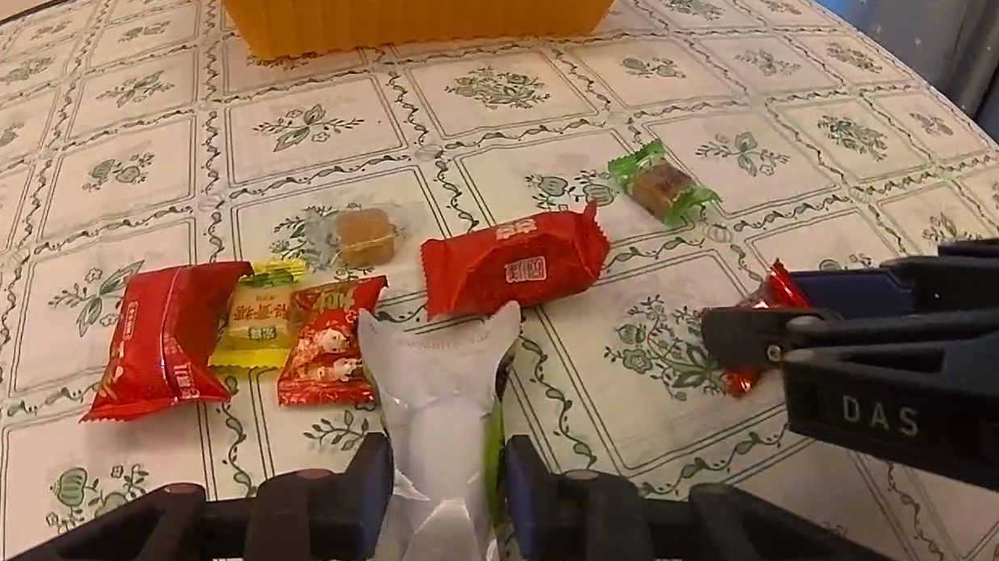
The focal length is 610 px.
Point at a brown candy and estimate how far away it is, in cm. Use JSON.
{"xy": [365, 232], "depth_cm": 22.7}
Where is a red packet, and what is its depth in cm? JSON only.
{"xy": [514, 267], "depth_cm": 20.0}
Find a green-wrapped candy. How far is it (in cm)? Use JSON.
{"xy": [661, 186], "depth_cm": 24.0}
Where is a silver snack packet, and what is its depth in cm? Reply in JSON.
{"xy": [437, 428], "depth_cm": 15.4}
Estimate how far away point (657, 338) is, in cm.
20.7
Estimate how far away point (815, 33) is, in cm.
39.3
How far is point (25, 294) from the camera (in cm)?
21.9
